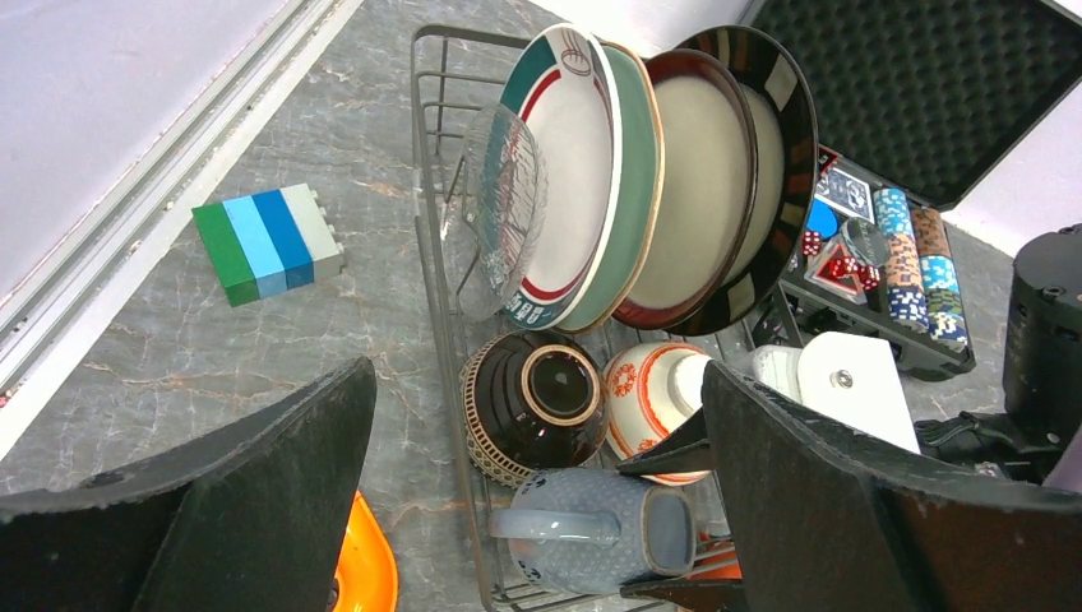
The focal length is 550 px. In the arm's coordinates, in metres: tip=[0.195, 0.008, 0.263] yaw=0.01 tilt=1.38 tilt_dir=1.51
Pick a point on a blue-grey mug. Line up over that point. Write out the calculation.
Blue-grey mug: at (595, 528)
Where the gripper would land: (415, 507)
Error right in the picture ~ 0.068 m
Error up in the picture ~ -0.025 m
Picture right, in the arm's axes = (cos(yaw), sin(yaw)) = (cos(0.01), sin(0.01)) = (1.000, 0.010)
Picture up, in the arm's axes = (-sin(yaw), cos(yaw)) = (-0.010, 1.000)
Move = error right * picture right + error up * picture up = 0.068 * (1.000, 0.010) + (-0.025) * (-0.010, 1.000) = (0.068, -0.024) m
Target = tip + move = (0.195, 0.008) + (0.068, -0.024) = (0.263, -0.016) m
Length of the move = sqrt(0.068**2 + (-0.024)**2) = 0.072 m
Lined up before moving (within 0.02 m)? 0.072 >= 0.02, so no
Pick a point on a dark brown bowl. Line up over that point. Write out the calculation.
Dark brown bowl: at (531, 381)
Where the gripper would land: (415, 507)
Error right in the picture ~ 0.052 m
Error up in the picture ~ 0.063 m
Picture right, in the arm's axes = (cos(yaw), sin(yaw)) = (cos(0.01), sin(0.01)) = (1.000, 0.010)
Picture up, in the arm's axes = (-sin(yaw), cos(yaw)) = (-0.010, 1.000)
Move = error right * picture right + error up * picture up = 0.052 * (1.000, 0.010) + 0.063 * (-0.010, 1.000) = (0.051, 0.064) m
Target = tip + move = (0.195, 0.008) + (0.051, 0.064) = (0.246, 0.072) m
Length of the move = sqrt(0.051**2 + 0.064**2) = 0.082 m
Lined up before moving (within 0.02 m)? 0.082 >= 0.02, so no
